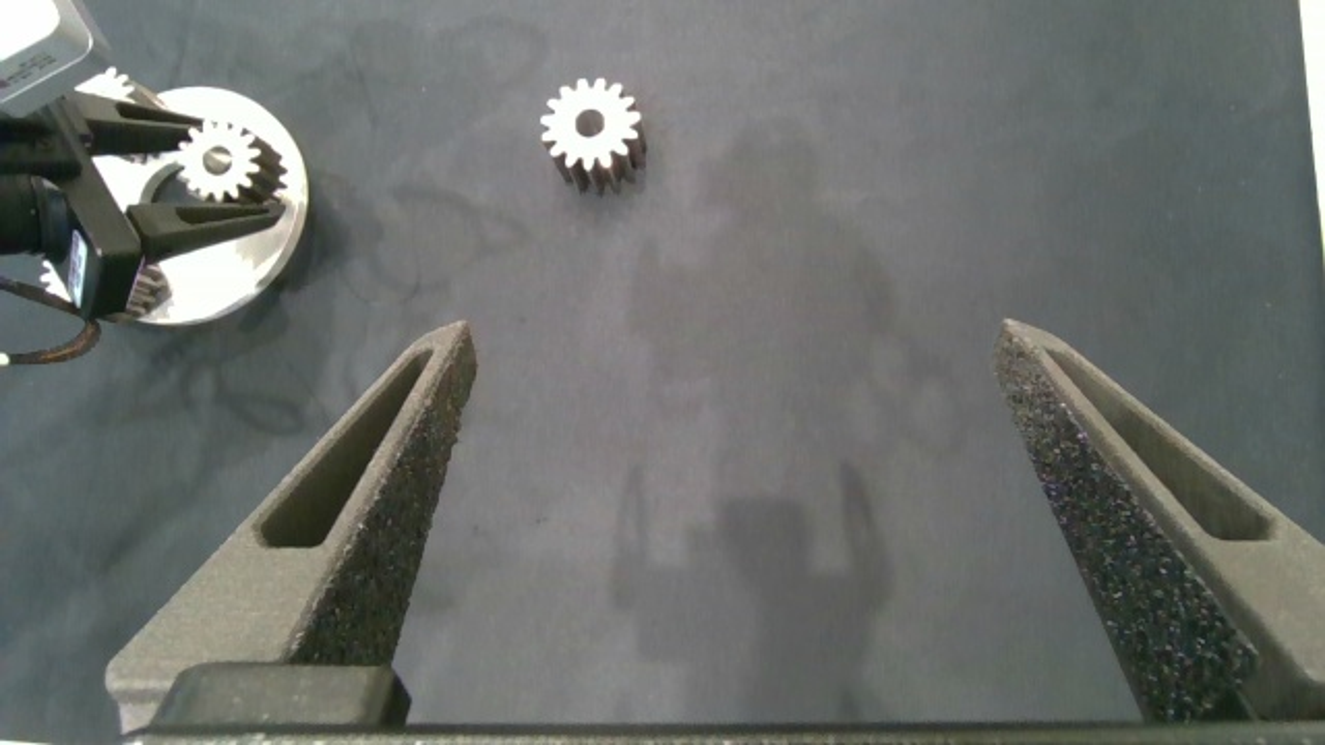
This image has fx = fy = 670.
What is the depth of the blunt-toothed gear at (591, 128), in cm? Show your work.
Actual size ≈ 5.6 cm
Edge pixels: (585, 79), (601, 193)
Apparent size = sqrt((601 - 585)^2 + (193 - 79)^2) = 115 px
Distance = focal length * actual size / apparent size = 670 * 5.6 / 115 = 32.6 cm
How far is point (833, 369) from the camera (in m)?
0.34
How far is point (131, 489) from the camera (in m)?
0.36
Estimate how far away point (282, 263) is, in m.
0.37
